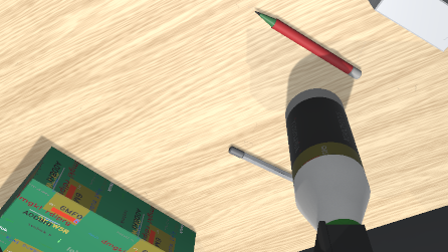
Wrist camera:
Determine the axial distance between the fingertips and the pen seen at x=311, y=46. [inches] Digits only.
10.1
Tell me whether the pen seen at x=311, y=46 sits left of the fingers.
no
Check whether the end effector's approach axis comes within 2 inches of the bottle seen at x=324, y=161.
no
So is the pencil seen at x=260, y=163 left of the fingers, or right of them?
right
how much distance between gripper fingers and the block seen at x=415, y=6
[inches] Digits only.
10.4
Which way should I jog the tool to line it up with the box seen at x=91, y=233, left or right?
left
